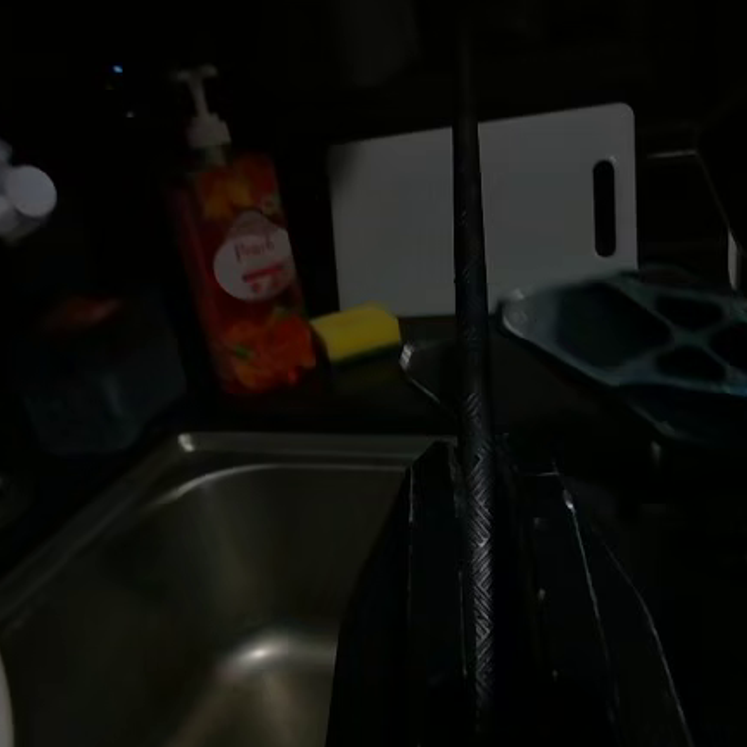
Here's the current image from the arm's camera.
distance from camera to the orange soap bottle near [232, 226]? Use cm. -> about 57.0cm
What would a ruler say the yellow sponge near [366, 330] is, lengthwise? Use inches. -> about 2.9in
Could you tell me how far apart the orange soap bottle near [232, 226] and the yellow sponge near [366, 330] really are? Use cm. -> about 15.7cm
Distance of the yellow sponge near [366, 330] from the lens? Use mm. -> about 653mm
